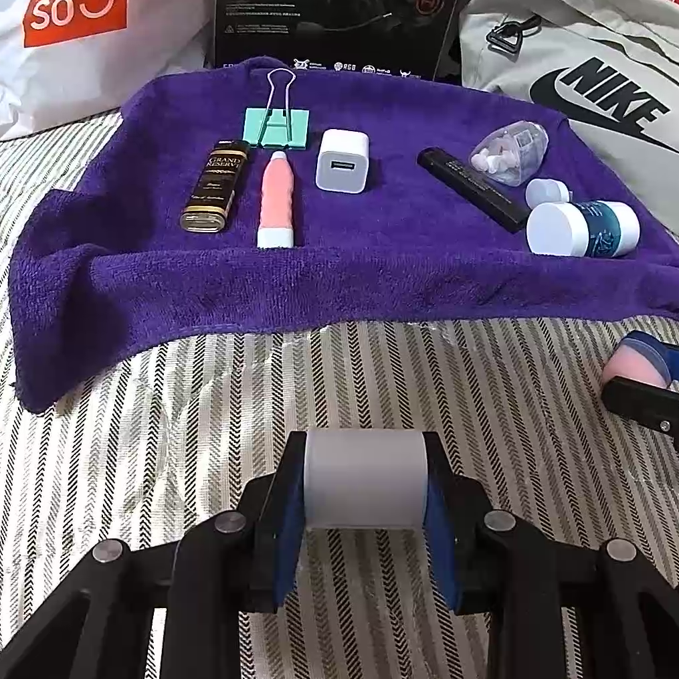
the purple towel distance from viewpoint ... 12.5 centimetres.
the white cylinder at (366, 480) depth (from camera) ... 9.9 centimetres.
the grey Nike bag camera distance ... 23.0 centimetres.
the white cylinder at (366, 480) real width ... 3.1 centimetres.
